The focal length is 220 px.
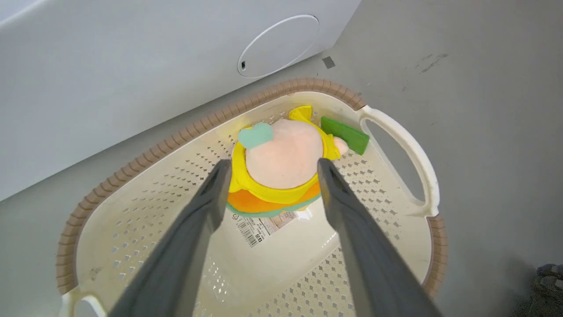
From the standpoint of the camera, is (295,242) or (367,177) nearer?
(367,177)

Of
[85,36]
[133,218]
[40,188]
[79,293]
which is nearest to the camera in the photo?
[85,36]

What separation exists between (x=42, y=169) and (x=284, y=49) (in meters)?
0.351

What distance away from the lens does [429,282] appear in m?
0.180

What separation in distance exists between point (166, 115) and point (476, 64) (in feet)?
1.890

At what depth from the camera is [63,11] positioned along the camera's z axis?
0.115 meters

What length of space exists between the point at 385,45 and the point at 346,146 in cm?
28.4

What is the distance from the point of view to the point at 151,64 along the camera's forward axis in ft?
0.624

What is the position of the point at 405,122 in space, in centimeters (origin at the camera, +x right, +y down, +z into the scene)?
(22.8, -5.4, 37.4)

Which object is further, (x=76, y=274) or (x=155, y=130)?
(x=155, y=130)

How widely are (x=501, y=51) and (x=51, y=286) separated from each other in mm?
902

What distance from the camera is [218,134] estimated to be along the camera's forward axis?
208 millimetres

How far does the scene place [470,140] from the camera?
377mm

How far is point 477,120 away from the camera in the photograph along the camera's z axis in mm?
385

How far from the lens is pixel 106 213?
0.191 metres

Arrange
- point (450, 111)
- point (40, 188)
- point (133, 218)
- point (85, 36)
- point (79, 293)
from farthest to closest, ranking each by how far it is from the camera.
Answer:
point (450, 111)
point (40, 188)
point (133, 218)
point (79, 293)
point (85, 36)

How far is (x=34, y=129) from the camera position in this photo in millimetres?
194

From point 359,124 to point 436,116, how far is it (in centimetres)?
26.9

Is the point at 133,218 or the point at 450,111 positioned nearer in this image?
the point at 133,218

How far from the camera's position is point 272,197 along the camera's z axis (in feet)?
0.702

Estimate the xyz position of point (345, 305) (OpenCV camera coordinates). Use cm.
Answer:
(7.3, 16.2, 22.2)

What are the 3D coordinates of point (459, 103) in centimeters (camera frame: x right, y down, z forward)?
(34.4, -9.3, 39.0)

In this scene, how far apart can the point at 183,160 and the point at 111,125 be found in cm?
11.3
